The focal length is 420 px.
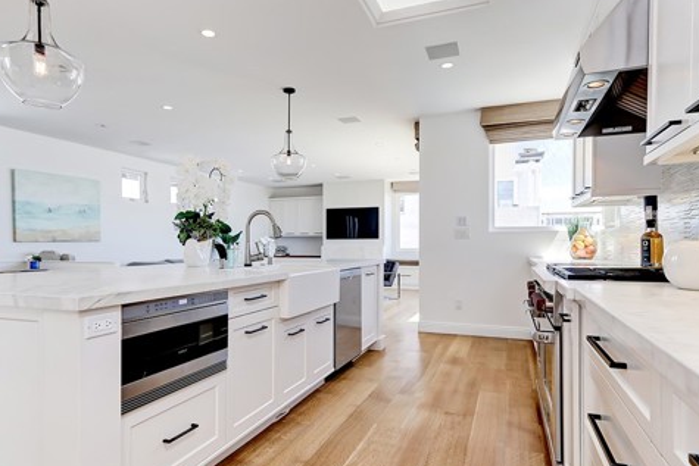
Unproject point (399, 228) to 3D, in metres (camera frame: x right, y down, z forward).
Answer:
(1.17, -0.10, 10.05)

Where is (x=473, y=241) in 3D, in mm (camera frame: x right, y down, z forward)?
(1377, 102, 4773)

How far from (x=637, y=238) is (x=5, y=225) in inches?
259

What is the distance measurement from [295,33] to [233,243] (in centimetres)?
153

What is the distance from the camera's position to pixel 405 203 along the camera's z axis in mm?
10028

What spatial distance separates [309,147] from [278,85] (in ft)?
8.06

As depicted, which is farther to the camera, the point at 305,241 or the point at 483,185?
the point at 305,241

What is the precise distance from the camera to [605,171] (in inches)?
97.1

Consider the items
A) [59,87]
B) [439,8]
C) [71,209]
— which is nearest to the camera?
[59,87]

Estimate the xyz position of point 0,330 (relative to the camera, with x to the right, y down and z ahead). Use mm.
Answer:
(-1134, 316, 1301)

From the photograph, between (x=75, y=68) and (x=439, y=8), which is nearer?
(x=75, y=68)

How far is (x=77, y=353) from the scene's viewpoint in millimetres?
1195

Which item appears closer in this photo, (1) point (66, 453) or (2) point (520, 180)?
(1) point (66, 453)

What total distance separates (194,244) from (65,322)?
1242mm

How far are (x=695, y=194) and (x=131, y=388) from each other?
7.86 ft

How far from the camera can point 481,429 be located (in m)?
2.37

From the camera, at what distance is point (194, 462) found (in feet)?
5.50

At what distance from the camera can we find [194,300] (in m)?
1.68

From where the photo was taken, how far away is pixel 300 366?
8.51 feet

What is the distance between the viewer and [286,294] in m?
2.32

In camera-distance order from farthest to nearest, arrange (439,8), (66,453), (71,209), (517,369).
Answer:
1. (71,209)
2. (517,369)
3. (439,8)
4. (66,453)

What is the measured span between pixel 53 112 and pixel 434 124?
432 centimetres

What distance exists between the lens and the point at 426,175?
4.93 metres
